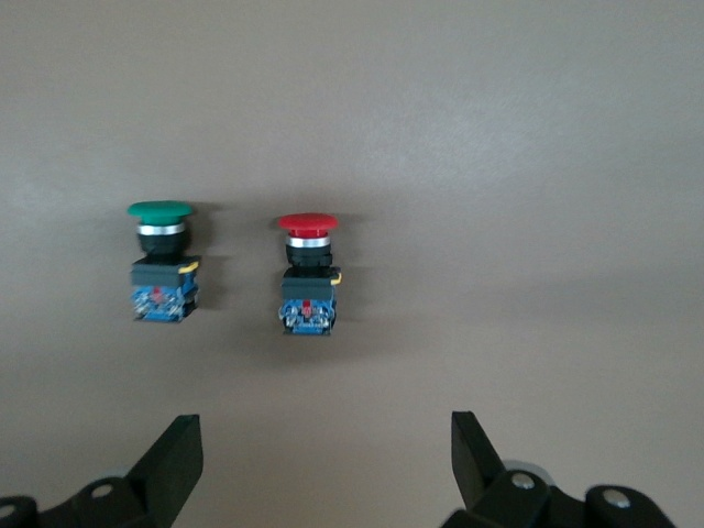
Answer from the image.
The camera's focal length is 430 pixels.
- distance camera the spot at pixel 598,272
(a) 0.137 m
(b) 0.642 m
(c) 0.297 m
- c
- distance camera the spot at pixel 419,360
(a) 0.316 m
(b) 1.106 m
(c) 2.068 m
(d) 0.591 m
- a
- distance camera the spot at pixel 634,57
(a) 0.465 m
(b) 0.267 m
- b
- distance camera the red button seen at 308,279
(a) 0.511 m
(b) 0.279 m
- b
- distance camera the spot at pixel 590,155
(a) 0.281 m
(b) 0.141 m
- a
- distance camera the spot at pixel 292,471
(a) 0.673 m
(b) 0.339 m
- b
